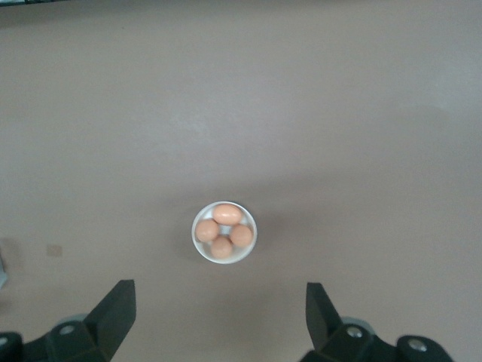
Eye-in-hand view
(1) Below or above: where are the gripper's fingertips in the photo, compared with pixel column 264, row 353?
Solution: above
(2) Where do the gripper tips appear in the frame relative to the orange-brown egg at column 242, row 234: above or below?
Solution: below
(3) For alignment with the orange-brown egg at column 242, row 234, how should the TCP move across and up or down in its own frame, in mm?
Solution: 13 to the right / 81 down
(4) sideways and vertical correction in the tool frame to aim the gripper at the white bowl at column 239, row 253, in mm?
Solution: 9 to the right / 120 down
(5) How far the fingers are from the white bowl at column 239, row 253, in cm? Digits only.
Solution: 40.0
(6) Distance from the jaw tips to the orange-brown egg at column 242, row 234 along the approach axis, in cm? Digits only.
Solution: 37.5
